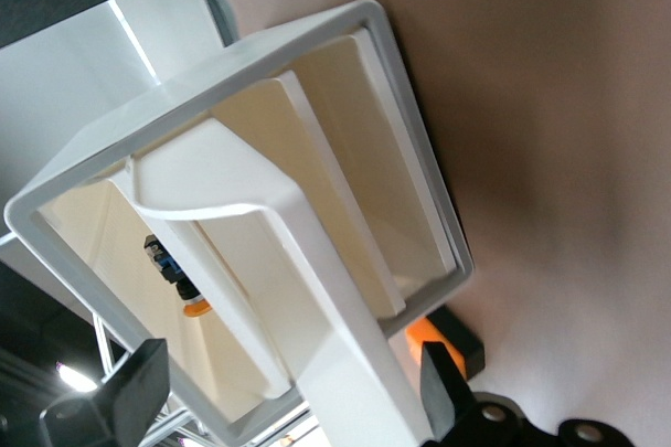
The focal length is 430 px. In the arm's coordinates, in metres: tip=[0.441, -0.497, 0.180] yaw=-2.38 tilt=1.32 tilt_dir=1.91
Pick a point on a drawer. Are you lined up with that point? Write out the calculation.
Drawer: at (296, 253)
Going straight down, the gripper lands at: (626, 131)
Gap right in the picture ≈ -0.032 m
Gap up in the picture ≈ 0.020 m, ignoring height (the point only appears below the landing spot because of the viewpoint)
Picture right, in the arm's axes = (cos(yaw), sin(yaw)) = (cos(-2.38), sin(-2.38)) = (-0.724, -0.690)
Picture up, in the arm's axes = (-sin(yaw), cos(yaw)) = (0.690, -0.724)
Move = gap right · picture right + gap up · picture up = -0.032 · (-0.724, -0.690) + 0.020 · (0.690, -0.724) = (0.037, 0.008) m
Target = tip + move = (0.441, -0.497) + (0.037, 0.008) = (0.478, -0.489) m
Length of the move = √(0.037² + 0.008²) = 0.038 m
Lined up (within 0.02 m)? 0.038 ≥ 0.02, so no
